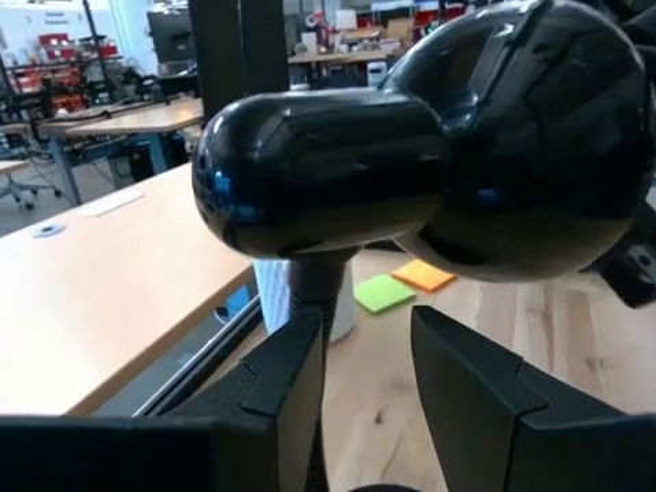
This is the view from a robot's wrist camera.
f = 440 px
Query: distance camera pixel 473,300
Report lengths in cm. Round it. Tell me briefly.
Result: The camera sees pixel 473,300 at a depth of 60 centimeters.
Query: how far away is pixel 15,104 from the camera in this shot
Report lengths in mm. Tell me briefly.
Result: The camera is separated from pixel 15,104 by 3310 millimeters.
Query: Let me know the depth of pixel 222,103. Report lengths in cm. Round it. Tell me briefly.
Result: Seen from the camera, pixel 222,103 lies at a depth of 265 centimeters.
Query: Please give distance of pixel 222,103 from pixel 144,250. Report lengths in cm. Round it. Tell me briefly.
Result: Taking depth into account, pixel 222,103 and pixel 144,250 are 193 centimeters apart.
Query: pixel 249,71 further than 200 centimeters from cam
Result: Yes.
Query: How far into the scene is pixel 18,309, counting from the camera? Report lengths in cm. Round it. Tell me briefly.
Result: The camera is separated from pixel 18,309 by 75 centimeters.
